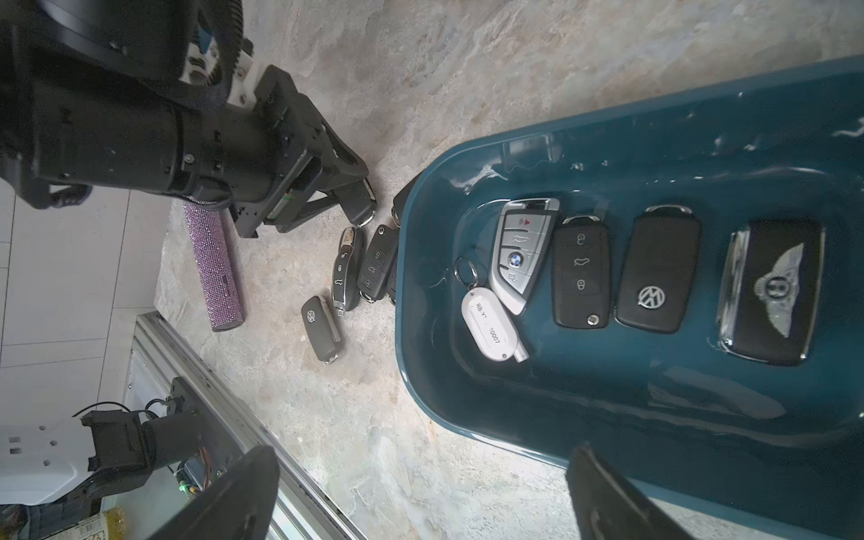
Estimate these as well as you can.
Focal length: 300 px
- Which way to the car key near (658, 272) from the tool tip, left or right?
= right
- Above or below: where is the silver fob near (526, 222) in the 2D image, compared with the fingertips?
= above
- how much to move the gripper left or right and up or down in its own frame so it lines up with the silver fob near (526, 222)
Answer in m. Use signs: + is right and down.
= 0.073, -0.027
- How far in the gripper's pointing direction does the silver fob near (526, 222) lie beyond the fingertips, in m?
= 0.148
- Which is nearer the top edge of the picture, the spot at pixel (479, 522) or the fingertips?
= the fingertips
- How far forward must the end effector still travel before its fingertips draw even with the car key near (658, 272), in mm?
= 96
